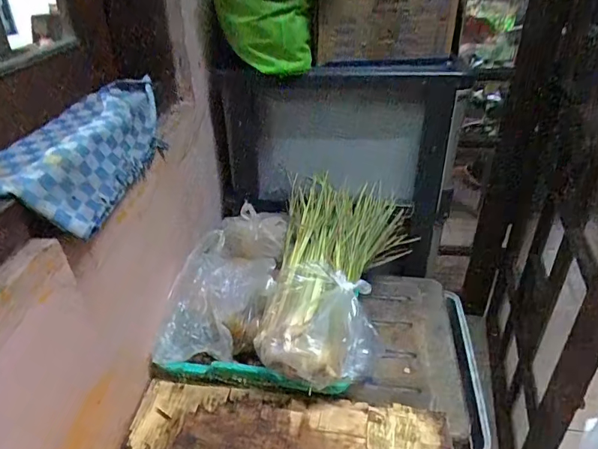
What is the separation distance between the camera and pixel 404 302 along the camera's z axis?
979mm

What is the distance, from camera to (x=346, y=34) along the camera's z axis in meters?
0.840

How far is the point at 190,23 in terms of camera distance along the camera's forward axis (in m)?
0.763

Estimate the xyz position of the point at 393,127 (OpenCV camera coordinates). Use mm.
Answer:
(210, -217, 1049)

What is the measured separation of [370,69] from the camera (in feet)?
2.744

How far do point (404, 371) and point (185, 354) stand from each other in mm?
380

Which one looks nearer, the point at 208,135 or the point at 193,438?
the point at 193,438

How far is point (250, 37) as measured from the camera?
0.771m

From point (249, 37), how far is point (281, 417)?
60.1cm

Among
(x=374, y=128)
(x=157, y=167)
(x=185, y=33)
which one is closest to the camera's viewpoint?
(x=157, y=167)

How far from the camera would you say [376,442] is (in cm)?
63.1

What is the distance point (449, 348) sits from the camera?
0.872m

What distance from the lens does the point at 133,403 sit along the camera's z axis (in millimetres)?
651

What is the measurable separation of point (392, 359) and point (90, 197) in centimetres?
58.7

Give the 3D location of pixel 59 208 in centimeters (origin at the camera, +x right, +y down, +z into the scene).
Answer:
(-24.3, -1.6, 45.6)

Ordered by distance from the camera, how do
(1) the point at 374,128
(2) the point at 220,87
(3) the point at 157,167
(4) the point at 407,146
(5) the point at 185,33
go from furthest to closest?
(4) the point at 407,146, (1) the point at 374,128, (2) the point at 220,87, (5) the point at 185,33, (3) the point at 157,167

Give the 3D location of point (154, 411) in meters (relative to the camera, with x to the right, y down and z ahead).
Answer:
(-0.212, 0.273, 0.665)

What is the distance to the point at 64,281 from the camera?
47.6 centimetres

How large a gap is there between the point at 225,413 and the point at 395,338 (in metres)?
0.367

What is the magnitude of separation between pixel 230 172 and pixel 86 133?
40.7 cm

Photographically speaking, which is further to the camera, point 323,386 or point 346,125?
point 346,125

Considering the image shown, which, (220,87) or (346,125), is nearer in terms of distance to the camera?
(220,87)
